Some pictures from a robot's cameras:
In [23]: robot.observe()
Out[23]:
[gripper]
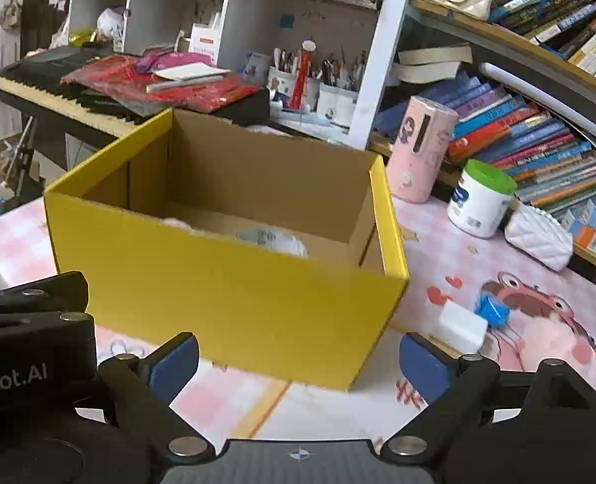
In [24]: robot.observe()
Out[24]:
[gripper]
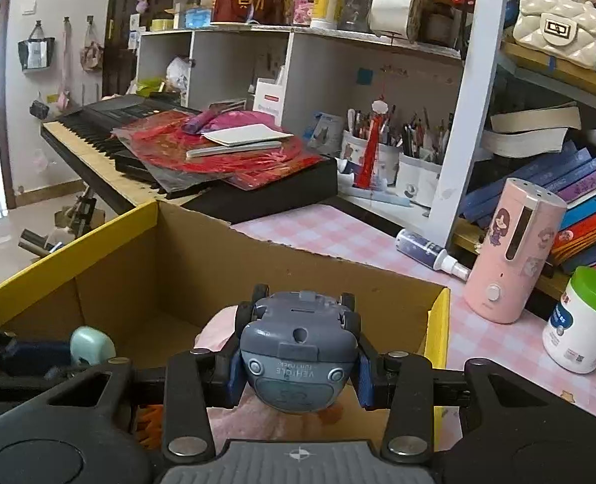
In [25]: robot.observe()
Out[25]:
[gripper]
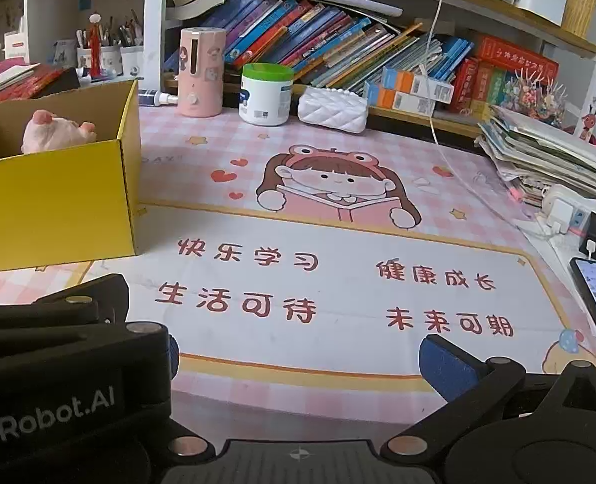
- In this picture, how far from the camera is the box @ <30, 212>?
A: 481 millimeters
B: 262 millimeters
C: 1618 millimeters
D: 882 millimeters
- B
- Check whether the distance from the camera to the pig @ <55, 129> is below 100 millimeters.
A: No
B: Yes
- A
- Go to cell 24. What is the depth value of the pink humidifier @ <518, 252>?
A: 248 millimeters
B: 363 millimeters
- B
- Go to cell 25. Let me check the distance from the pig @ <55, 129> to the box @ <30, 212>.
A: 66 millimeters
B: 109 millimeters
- B
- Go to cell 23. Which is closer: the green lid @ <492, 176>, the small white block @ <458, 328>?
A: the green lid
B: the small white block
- B
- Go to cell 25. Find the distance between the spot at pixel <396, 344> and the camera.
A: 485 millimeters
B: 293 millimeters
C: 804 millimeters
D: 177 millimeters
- B
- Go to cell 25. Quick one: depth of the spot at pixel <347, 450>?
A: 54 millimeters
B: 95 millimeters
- A
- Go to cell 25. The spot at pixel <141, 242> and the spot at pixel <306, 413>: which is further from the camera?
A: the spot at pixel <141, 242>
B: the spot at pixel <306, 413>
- A
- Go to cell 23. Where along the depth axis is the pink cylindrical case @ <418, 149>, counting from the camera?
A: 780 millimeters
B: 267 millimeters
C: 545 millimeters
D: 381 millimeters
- C
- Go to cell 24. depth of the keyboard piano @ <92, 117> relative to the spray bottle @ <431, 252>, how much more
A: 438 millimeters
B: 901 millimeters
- A
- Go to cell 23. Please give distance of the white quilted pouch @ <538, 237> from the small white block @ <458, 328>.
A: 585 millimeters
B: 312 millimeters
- B
